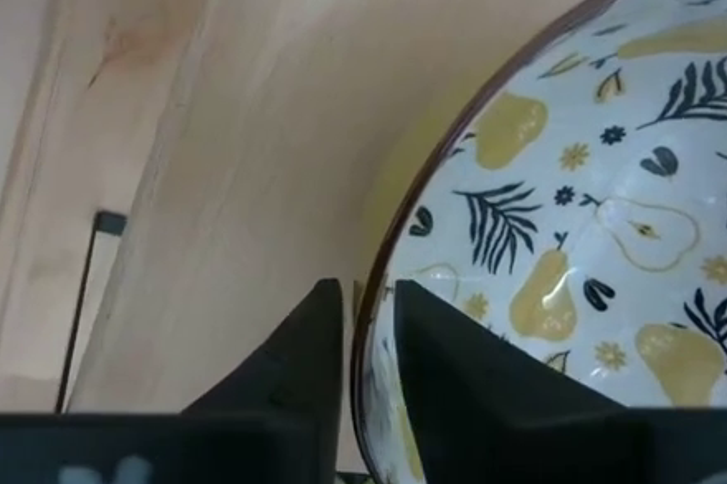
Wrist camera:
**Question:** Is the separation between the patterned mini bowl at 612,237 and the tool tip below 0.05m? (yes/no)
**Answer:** no

